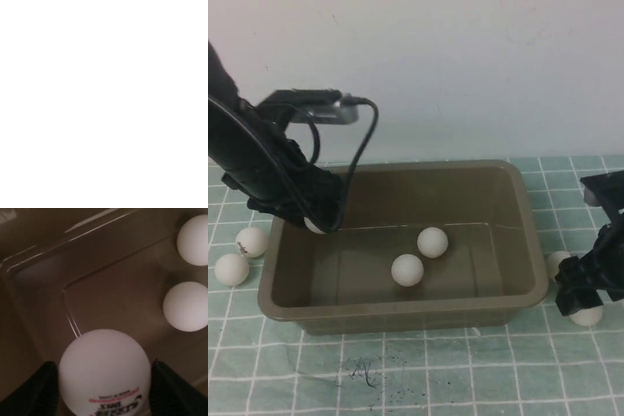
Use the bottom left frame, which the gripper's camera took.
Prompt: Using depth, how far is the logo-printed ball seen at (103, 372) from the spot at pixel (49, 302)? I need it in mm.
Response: 118 mm.

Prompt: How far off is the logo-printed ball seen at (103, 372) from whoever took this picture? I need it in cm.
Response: 9.7 cm.

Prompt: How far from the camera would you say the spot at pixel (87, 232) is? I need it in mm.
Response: 208 mm.

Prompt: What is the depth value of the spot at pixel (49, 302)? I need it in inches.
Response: 8.0 in.

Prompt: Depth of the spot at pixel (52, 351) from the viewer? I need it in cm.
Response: 20.6 cm.

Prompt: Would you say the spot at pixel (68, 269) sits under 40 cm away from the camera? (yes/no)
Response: Yes.

